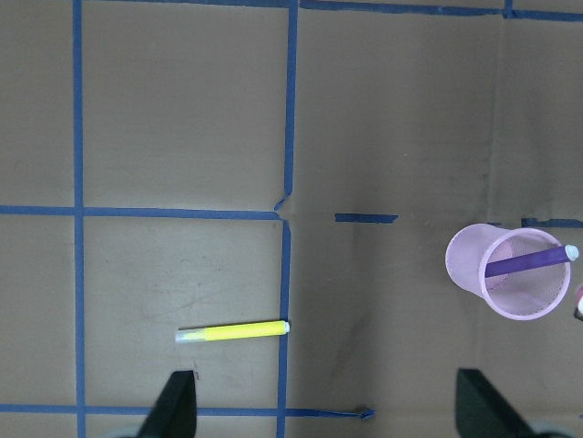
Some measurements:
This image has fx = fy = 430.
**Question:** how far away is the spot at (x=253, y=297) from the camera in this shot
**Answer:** ~0.50 m

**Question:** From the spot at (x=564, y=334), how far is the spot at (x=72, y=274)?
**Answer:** ~0.59 m

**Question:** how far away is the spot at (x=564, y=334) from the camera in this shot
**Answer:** ~0.51 m

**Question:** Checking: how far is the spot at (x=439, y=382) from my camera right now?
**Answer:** ~0.52 m

